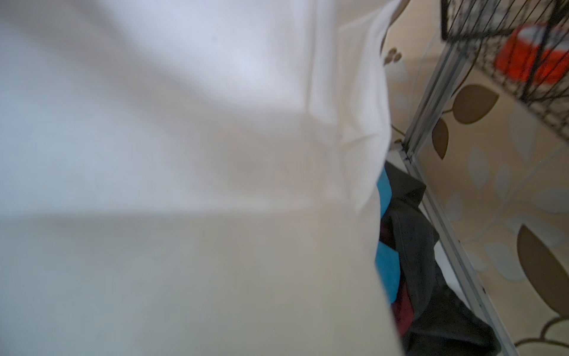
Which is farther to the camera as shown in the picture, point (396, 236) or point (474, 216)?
point (474, 216)

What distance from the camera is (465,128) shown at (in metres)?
0.365

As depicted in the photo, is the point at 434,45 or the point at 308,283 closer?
the point at 308,283

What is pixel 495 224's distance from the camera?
0.328 m

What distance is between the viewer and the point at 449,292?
313 mm

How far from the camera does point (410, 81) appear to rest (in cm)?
40.3

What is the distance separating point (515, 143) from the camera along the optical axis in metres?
0.284

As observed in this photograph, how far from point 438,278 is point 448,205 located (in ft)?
0.564

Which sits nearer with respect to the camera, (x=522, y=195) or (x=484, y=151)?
(x=522, y=195)

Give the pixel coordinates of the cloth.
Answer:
(184, 184)

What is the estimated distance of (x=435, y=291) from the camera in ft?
1.042

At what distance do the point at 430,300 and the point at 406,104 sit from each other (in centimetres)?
36.6

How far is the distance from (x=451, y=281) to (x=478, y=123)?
26.0 cm

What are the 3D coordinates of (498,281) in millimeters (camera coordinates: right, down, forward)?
(361, 164, 331)

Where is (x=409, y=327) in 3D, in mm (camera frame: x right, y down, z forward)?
(164, 183, 262)

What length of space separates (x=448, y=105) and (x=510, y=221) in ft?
0.746

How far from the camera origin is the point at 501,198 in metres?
0.313

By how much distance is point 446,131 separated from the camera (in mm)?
414
